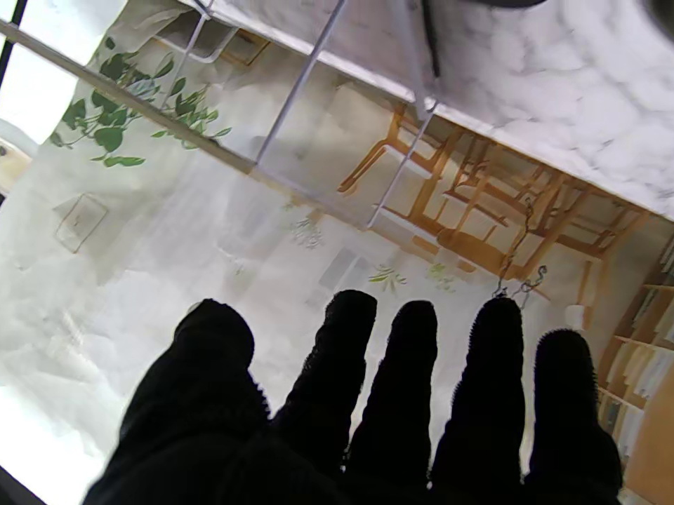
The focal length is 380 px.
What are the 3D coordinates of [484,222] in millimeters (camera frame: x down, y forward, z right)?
(-64, 800, 316)

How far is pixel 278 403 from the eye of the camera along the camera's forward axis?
2.451ft

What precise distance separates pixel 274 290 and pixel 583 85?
0.649 meters

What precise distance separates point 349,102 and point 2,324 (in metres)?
0.976

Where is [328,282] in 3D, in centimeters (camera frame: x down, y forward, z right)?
(6.2, 79.3, -1.5)

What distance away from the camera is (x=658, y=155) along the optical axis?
0.300m

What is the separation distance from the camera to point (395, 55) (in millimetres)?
409

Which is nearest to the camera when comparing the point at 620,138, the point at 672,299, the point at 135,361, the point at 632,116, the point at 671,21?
the point at 671,21

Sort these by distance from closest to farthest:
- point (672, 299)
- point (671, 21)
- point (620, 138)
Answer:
point (671, 21) < point (620, 138) < point (672, 299)

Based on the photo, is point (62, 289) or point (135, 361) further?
point (62, 289)

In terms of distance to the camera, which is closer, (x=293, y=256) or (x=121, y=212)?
(x=293, y=256)

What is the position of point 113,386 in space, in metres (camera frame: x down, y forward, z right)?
(0.286, 0.849, -0.474)

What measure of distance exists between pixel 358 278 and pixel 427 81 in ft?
1.457

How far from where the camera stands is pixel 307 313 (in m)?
0.780

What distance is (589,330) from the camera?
709 mm

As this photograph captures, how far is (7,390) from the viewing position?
3.055 ft

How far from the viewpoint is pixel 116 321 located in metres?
0.881

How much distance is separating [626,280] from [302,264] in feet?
2.157

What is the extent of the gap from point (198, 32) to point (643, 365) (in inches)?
46.99

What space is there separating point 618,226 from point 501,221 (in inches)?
8.99

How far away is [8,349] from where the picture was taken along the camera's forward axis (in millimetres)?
952

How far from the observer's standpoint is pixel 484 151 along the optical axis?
2.638 feet

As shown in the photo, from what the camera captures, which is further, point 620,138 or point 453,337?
point 453,337
